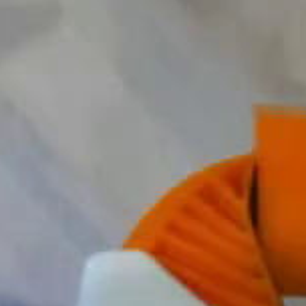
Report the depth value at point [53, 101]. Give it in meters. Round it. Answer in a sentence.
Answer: The distance between the lens and point [53, 101] is 0.37 meters.
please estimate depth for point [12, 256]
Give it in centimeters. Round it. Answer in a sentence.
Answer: Point [12, 256] lies at roughly 37 centimeters from the camera.
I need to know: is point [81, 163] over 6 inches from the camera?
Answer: Yes.
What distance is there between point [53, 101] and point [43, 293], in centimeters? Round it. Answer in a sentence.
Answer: The vector from point [53, 101] to point [43, 293] has a length of 9 centimeters.
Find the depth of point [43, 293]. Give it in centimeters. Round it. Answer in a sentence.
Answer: Along the camera's viewing axis, point [43, 293] is 36 centimeters out.
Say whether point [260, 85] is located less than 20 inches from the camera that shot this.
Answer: Yes.
